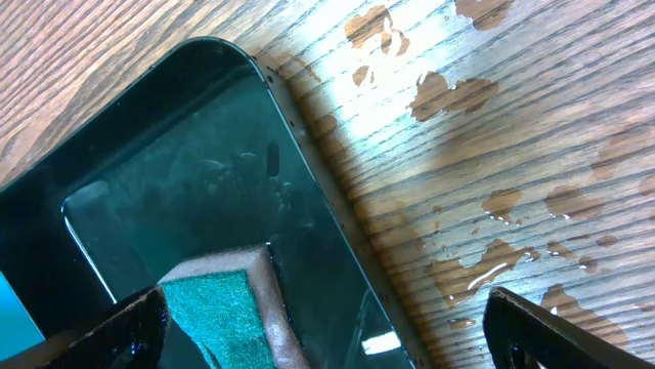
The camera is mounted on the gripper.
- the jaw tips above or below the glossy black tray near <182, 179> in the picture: Below
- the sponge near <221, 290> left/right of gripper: Left
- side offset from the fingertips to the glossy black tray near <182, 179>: 7.7 centimetres left
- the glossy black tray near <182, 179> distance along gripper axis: 9.1 centimetres
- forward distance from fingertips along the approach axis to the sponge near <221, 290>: 4.7 centimetres
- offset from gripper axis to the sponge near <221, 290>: 4.8 centimetres left, 3.8 centimetres down
